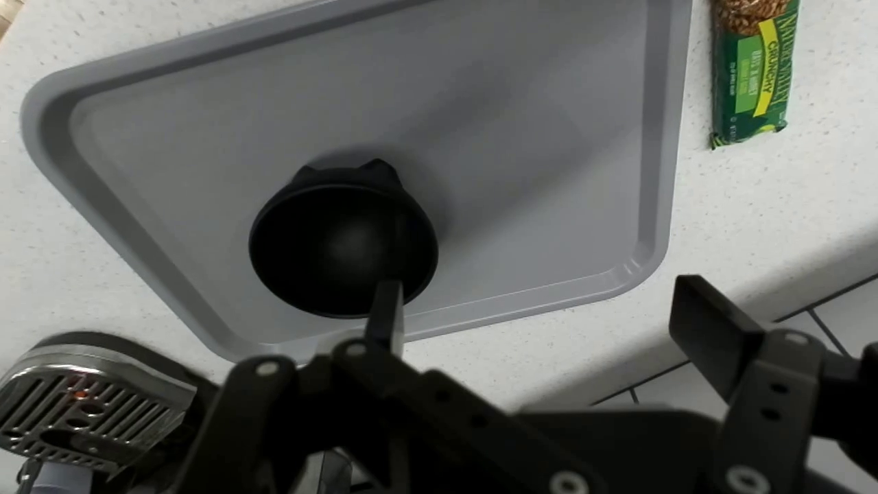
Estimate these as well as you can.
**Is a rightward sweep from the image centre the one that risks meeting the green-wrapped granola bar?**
Yes

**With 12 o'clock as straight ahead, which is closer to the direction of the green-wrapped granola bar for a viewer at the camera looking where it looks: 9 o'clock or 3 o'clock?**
3 o'clock

